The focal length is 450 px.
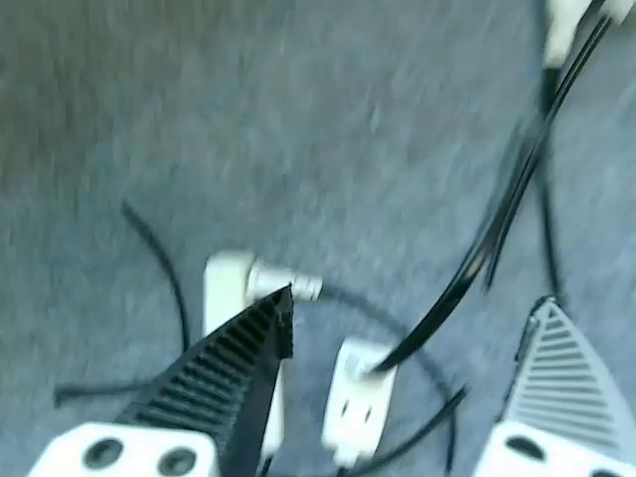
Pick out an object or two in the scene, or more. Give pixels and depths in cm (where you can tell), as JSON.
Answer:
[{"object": "dark cable", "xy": [477, 248]}, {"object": "stubby plug", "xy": [271, 277], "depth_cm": 23.4}, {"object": "white block", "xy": [227, 298], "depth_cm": 23.1}, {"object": "slotted socket", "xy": [356, 397], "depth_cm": 22.1}]

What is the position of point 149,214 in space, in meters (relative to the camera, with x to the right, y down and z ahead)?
(-0.102, -0.015, 0.272)

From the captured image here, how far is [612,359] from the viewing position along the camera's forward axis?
0.21 m

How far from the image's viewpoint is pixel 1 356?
30.9 cm

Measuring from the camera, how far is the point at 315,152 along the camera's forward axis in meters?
0.24

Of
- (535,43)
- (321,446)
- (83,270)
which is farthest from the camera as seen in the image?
(83,270)

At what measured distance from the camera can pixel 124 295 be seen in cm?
28.0

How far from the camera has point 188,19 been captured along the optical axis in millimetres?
253

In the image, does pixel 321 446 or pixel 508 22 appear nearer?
pixel 508 22

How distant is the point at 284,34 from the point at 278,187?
0.08 metres

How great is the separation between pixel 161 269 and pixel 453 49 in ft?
0.67

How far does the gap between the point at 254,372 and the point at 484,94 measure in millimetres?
183

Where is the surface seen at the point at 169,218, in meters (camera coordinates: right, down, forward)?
(-0.089, -0.013, 0.268)

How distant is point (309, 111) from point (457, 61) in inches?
3.07

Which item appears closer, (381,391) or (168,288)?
(381,391)

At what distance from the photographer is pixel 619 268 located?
8.30 inches

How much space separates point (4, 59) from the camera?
28.7 cm

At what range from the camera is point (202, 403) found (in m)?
0.09
